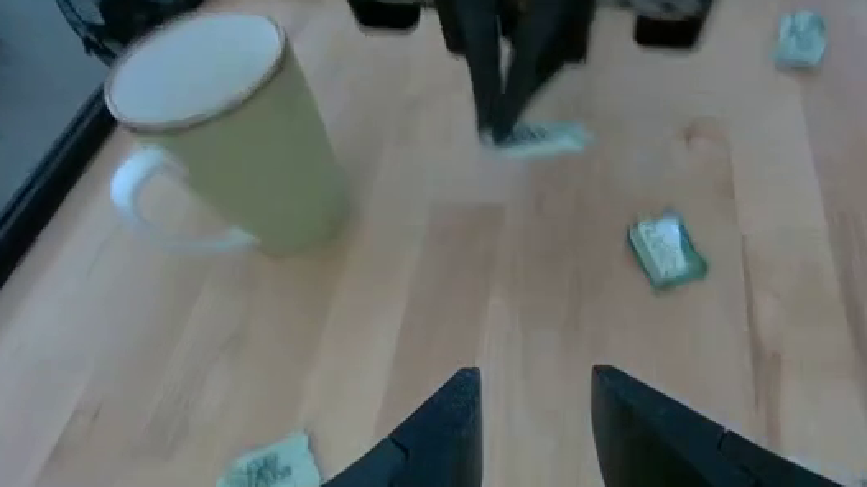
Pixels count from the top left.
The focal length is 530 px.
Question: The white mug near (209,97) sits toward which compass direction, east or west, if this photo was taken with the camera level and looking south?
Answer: east

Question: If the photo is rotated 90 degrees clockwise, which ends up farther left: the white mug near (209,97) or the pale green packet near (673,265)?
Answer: the pale green packet

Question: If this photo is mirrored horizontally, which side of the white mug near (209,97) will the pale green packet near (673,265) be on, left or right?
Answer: left

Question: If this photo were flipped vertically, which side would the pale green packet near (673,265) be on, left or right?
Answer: right

